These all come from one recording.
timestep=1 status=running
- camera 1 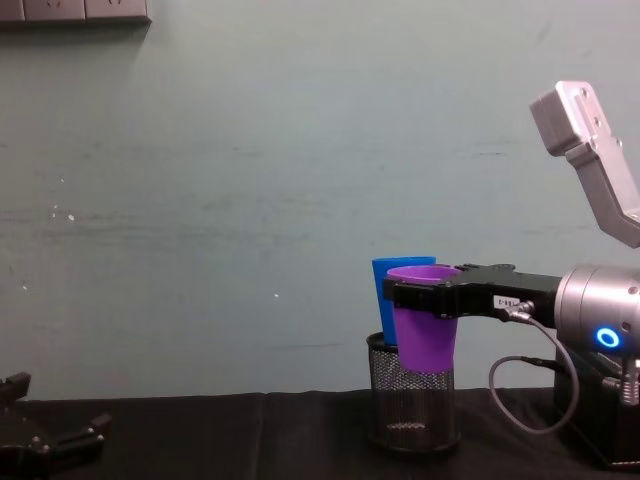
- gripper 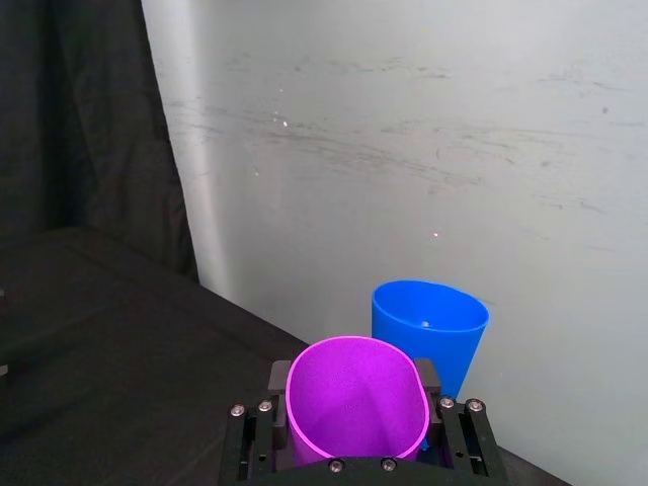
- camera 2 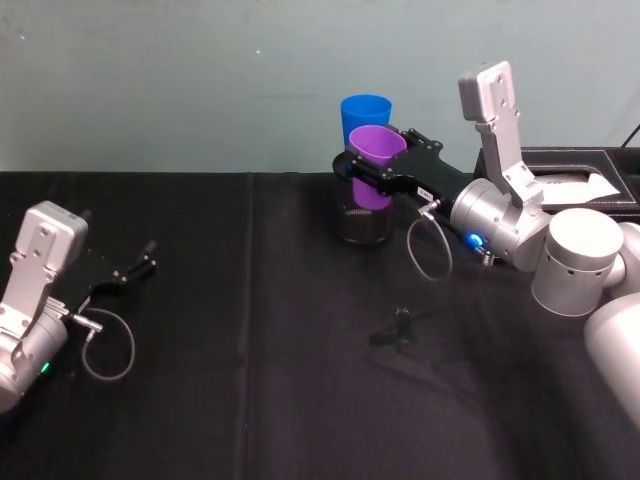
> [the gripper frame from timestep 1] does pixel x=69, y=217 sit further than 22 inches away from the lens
yes
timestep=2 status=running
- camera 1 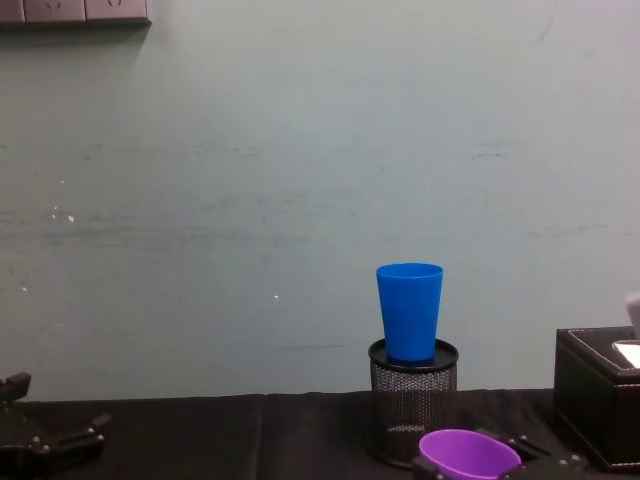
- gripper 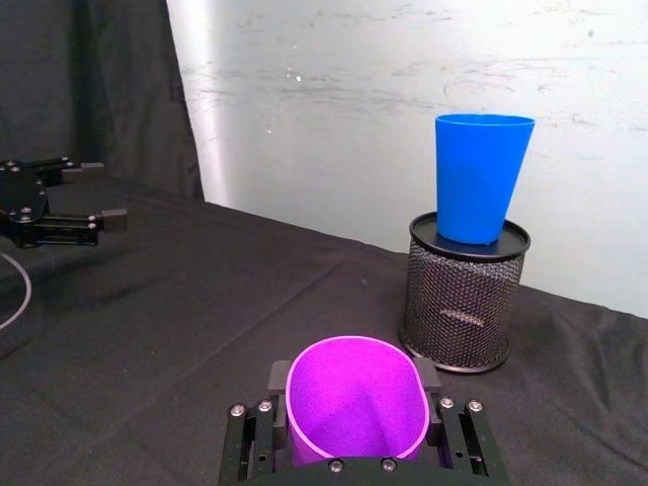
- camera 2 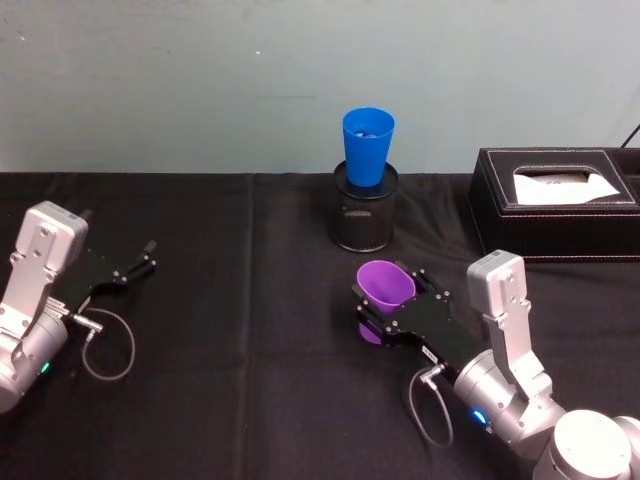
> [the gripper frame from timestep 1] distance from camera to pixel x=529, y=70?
19.1 inches
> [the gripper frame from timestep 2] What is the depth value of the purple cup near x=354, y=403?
6.6 inches
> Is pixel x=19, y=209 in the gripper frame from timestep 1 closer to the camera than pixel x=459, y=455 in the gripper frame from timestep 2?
no
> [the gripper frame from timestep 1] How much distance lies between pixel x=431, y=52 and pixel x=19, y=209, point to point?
28.4 inches
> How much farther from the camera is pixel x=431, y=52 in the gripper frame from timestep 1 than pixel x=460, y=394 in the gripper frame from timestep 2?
10.6 inches
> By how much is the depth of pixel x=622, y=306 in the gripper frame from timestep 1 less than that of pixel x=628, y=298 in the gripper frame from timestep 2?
4.5 inches
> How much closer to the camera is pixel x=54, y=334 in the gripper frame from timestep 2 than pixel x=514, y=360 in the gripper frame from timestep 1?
11.8 inches
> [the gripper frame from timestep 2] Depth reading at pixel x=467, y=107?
25.8 inches
